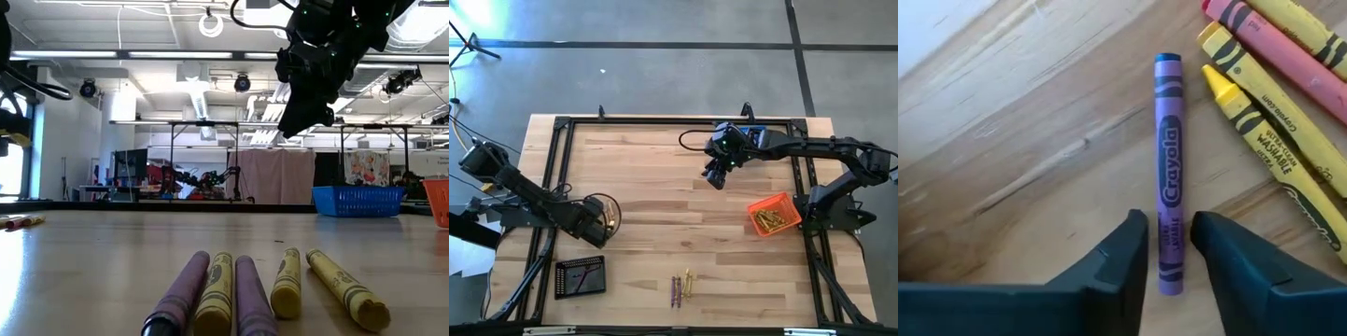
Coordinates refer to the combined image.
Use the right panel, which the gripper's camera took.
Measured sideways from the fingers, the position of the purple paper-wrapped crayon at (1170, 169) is five millimetres to the left.
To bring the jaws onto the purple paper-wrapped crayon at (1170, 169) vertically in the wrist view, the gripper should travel twenty-four millimetres up.
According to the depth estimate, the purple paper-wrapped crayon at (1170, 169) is ninety-four millimetres from the camera.
